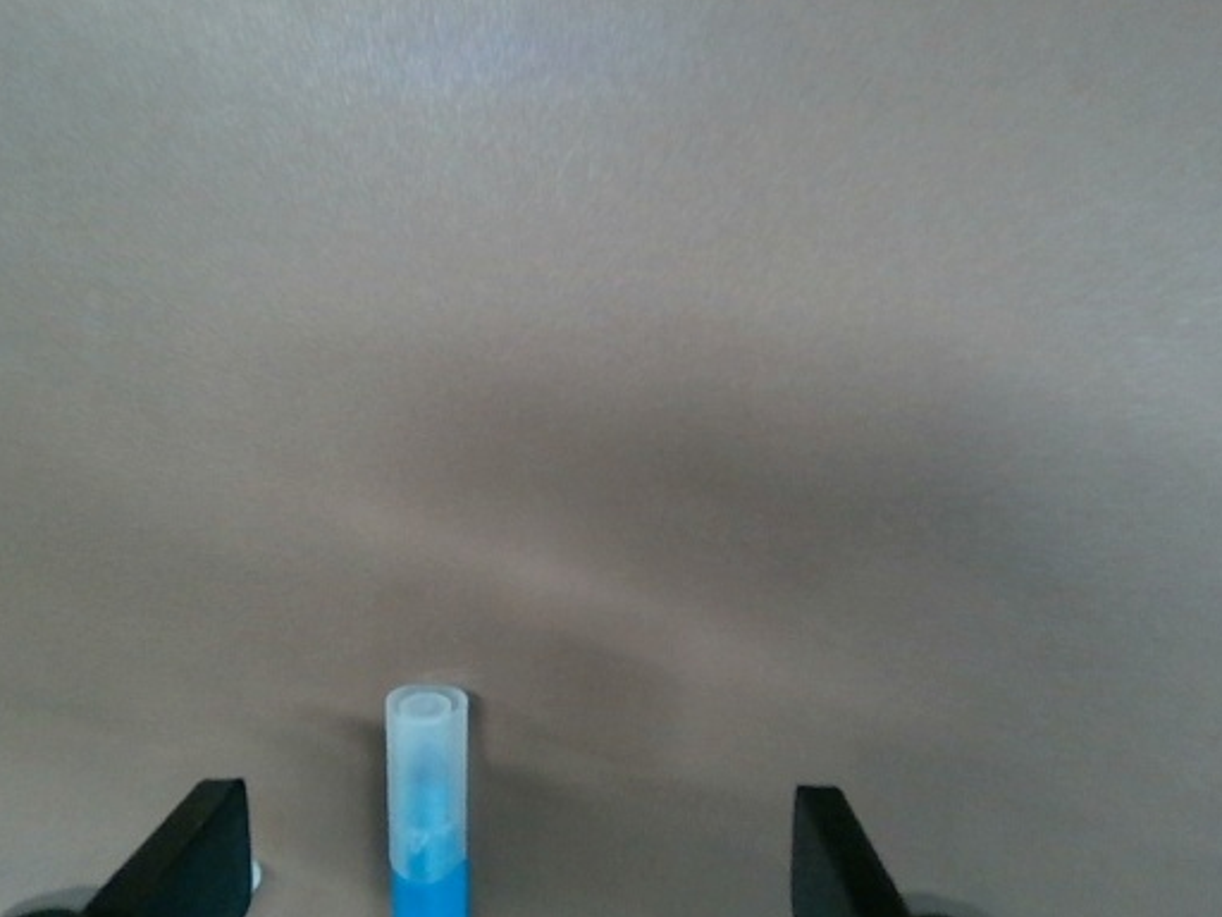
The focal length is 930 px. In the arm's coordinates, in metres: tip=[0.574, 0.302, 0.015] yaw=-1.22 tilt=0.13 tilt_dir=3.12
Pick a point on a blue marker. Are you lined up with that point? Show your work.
Blue marker: pixel (426, 717)
Where the gripper would land: (540, 757)
Gap right in the picture ≈ -0.021 m
Gap up in the picture ≈ 0.011 m
Picture right, in the arm's axes = (cos(yaw), sin(yaw)) = (cos(-1.22), sin(-1.22)) = (0.344, -0.939)
Picture up, in the arm's axes = (-sin(yaw), cos(yaw)) = (0.939, 0.344)
Move = gap right × picture right + gap up × picture up = -0.021 × (0.344, -0.939) + 0.011 × (0.939, 0.344) = (0.003, 0.024) m
New position = tip + move = (0.574, 0.302) + (0.003, 0.024) = (0.577, 0.326) m
Distance to move = √(0.003² + 0.024²) = 0.024 m
Lined up (within 0.02 m)? 0.024 ≥ 0.02, so no
